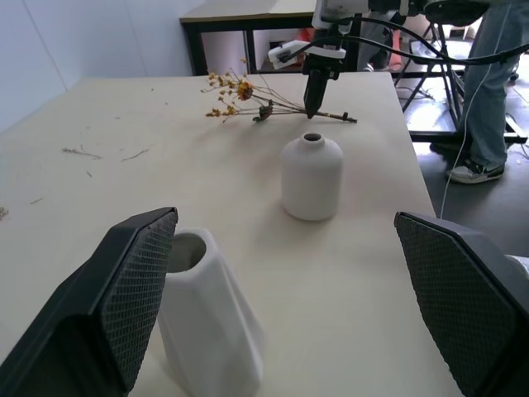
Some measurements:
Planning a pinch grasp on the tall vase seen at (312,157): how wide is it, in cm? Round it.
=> 6 cm
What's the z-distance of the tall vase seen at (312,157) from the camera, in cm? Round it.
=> 33 cm
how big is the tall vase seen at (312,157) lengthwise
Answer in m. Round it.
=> 0.10 m
